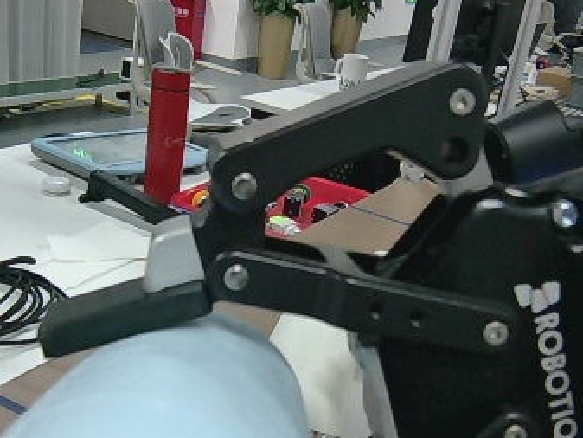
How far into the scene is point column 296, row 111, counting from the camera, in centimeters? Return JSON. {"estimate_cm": 17.6}
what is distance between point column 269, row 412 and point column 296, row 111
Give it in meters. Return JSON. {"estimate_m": 0.065}
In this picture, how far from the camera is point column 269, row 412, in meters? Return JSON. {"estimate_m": 0.156}
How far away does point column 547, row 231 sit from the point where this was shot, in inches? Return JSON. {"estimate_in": 7.0}
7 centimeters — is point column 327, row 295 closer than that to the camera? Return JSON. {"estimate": false}
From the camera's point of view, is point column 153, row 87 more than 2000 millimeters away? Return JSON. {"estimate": false}
